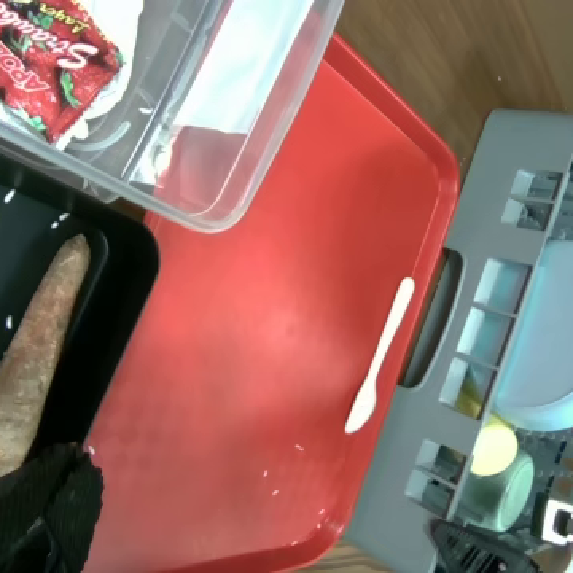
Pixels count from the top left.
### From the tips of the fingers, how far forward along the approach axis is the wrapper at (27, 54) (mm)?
165 mm ahead.

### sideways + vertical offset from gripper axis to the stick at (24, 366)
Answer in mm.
To line the gripper up with the stick at (24, 366) in its own frame, it should move 154 mm to the left and 70 mm down.

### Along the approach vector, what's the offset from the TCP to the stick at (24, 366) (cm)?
Something like 13 cm.

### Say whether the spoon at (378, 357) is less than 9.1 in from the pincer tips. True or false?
False

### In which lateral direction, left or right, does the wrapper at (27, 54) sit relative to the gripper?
Left, I think.

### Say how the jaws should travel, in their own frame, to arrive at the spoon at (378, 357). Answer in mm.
Move 30 mm to the right, 202 mm down and 340 mm forward.

